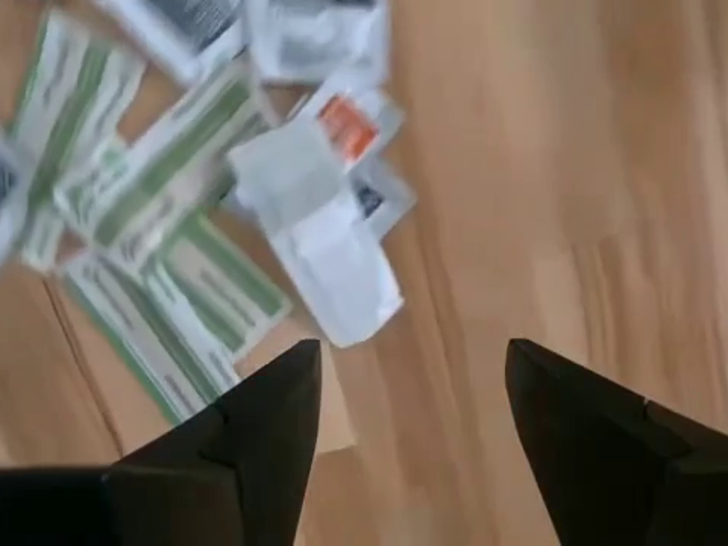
<question>Quick check: the orange label wider than 1 centimetre? (Y/N)</question>
<answer>Y</answer>
<question>How far would I have to move to get from the small white packet at pixel (188, 31) to the orange label at pixel (351, 129) in a straight line, in cm?</question>
<answer>roughly 6.6 centimetres</answer>
